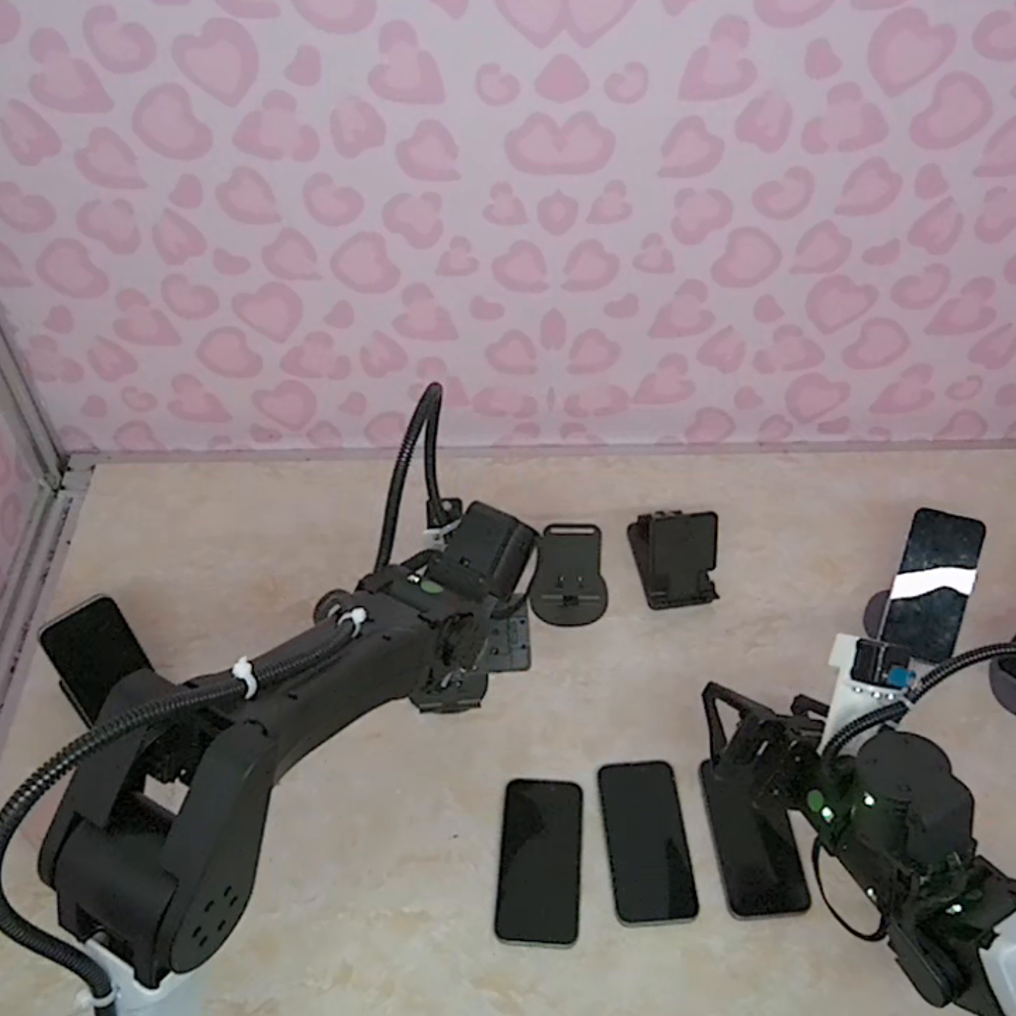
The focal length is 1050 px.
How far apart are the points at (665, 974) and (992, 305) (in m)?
0.766
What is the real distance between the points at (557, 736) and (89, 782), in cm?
53.9
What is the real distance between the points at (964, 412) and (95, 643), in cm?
98.6
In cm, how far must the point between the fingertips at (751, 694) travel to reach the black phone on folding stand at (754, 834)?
22.9
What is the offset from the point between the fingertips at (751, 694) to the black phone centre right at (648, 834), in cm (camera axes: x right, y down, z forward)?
-7.5, 13.4, 6.6
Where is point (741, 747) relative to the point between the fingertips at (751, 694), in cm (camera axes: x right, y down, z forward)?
-3.0, 2.5, -9.7
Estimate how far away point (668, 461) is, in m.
1.223
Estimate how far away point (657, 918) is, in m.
0.883
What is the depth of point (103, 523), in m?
1.177
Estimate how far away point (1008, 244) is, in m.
1.064
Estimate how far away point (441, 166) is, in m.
0.995
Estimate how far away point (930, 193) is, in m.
1.023
